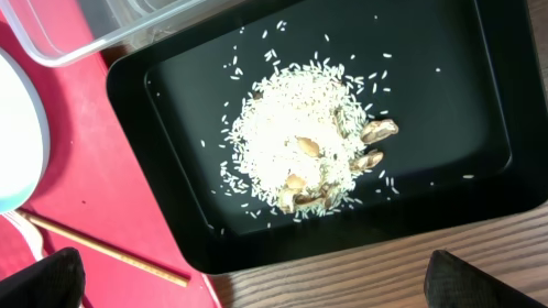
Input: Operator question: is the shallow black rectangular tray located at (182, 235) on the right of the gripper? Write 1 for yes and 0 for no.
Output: 0
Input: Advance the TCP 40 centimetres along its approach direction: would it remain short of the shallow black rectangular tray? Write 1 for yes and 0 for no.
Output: 0
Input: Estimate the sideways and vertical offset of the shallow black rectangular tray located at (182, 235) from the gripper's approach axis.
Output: left 6.0 centimetres, then down 12.7 centimetres
